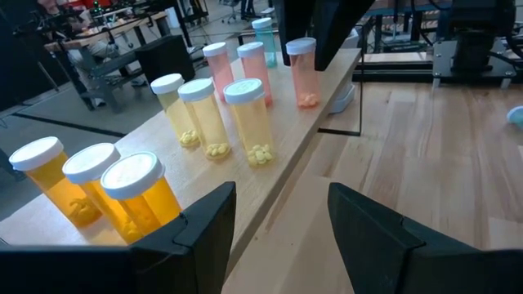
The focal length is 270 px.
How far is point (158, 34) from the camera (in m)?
3.762
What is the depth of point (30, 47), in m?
3.561
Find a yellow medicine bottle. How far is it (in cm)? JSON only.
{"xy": [38, 159], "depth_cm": 15.5}
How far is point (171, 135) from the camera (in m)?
0.264
